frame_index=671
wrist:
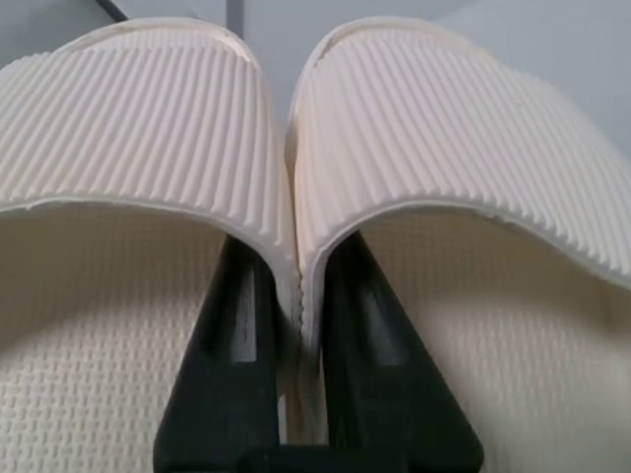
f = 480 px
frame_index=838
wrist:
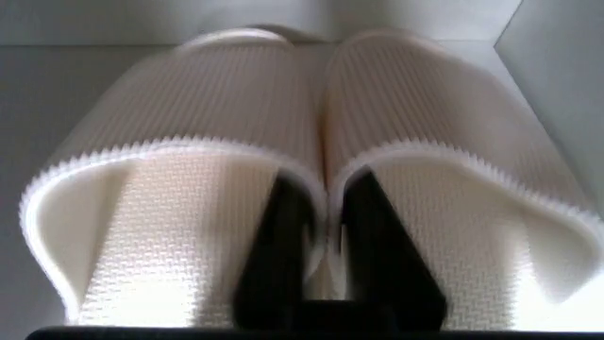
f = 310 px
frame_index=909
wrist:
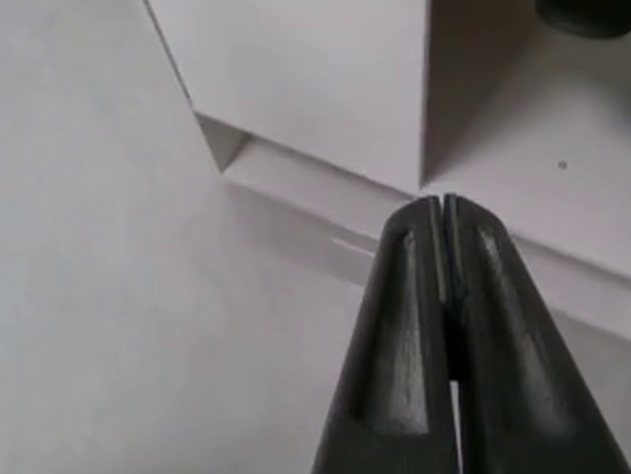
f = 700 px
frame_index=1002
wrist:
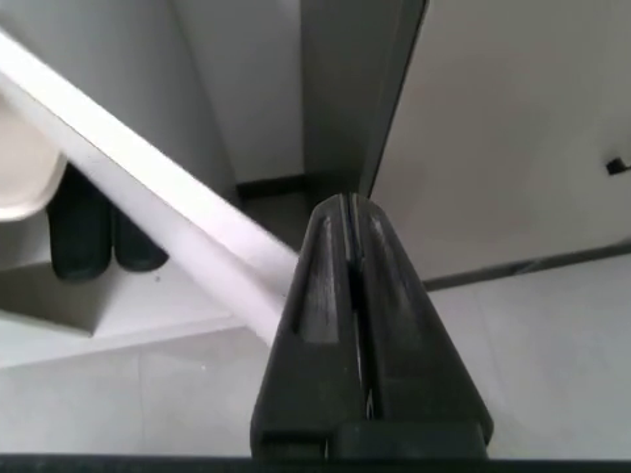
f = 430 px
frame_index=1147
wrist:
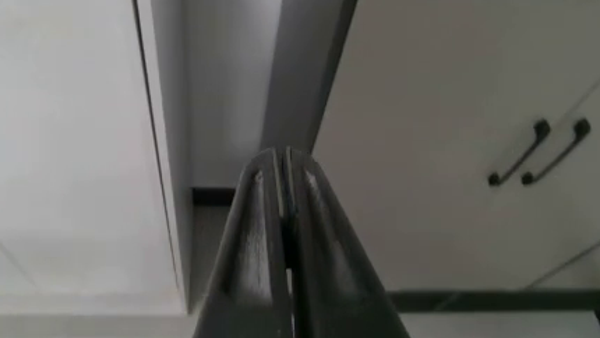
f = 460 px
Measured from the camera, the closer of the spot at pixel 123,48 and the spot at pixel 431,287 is the spot at pixel 123,48.
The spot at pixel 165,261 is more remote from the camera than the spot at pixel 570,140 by 15.8 cm.
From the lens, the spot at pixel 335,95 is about 51.5 cm away.
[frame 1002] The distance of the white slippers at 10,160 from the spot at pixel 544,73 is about 40.4 cm.
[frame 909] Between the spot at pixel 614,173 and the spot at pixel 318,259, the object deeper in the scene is the spot at pixel 318,259.
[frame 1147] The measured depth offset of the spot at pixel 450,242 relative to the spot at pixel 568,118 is 29.1 cm.
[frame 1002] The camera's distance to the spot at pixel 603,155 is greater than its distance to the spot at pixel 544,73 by 15.1 cm.
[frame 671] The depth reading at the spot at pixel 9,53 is 153.1 cm.
